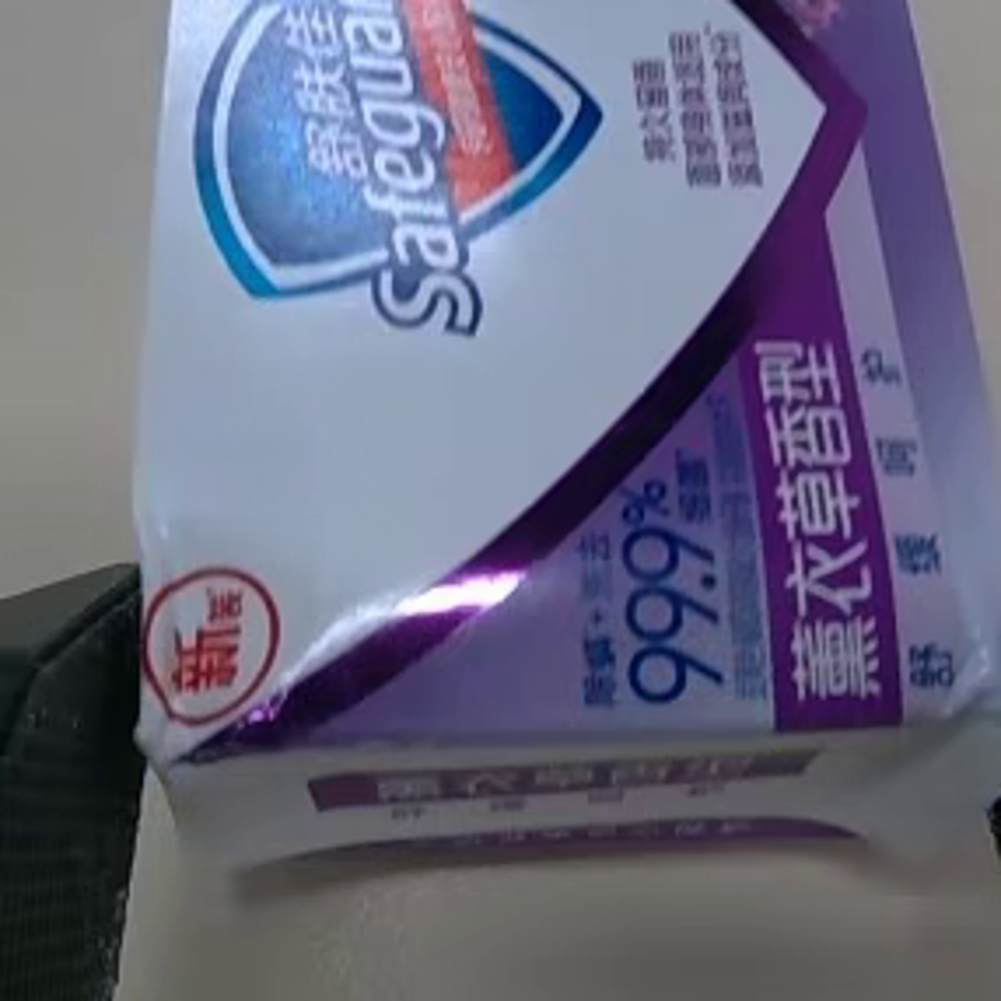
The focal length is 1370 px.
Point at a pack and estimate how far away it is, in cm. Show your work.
Pixel: (561, 260)
Edge pixels: (149, 269), (957, 247)
Size in pixels = sqrt((957 - 149)^2 + (269 - 247)^2) = 808 px
Real size: about 5.5 cm
Distance from the camera = focal length * real size / size in pixels = 1370 * 5.5 / 808 = 9.3 cm
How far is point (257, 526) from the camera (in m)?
0.083
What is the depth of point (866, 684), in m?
0.079
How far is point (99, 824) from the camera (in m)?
0.083
